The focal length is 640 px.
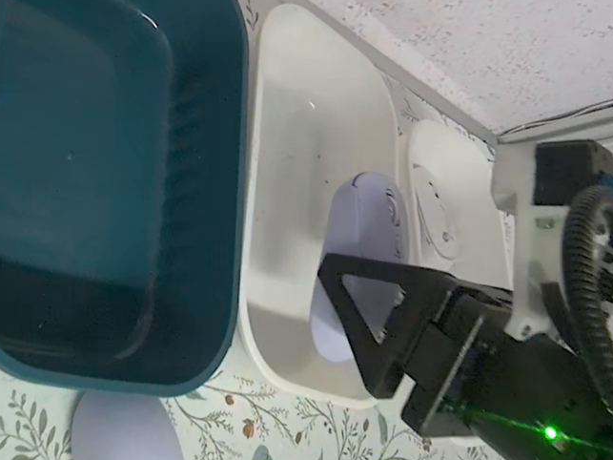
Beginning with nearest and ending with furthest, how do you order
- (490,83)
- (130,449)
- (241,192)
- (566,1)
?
(130,449) < (241,192) < (566,1) < (490,83)

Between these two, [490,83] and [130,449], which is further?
[490,83]

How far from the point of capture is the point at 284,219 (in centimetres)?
49.7

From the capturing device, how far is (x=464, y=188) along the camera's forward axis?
0.660m

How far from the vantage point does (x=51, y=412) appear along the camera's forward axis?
33.1 cm

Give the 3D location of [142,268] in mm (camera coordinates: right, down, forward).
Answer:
(-105, 22, 389)

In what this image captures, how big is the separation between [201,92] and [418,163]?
0.255 metres

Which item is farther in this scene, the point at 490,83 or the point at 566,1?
the point at 490,83

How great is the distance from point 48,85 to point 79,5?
0.187 feet

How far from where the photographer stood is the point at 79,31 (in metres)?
0.373

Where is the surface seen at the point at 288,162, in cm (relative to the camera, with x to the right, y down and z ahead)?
(-1.9, -5.1, 51.0)

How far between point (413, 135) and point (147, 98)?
0.235 metres

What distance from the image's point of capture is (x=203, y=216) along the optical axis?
0.387 metres

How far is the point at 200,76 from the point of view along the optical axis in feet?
1.358

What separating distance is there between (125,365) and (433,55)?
1.683ft

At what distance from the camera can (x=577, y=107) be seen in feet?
2.762

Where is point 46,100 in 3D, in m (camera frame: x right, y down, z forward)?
(-0.155, -0.071, 0.351)

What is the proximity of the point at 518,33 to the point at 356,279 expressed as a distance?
1.403 feet

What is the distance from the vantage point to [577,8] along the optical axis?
651mm

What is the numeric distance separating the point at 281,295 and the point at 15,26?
256 millimetres

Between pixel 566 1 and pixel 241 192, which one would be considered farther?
pixel 566 1

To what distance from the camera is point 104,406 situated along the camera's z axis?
33.8cm

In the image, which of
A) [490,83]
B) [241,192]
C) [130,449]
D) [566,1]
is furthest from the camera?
[490,83]
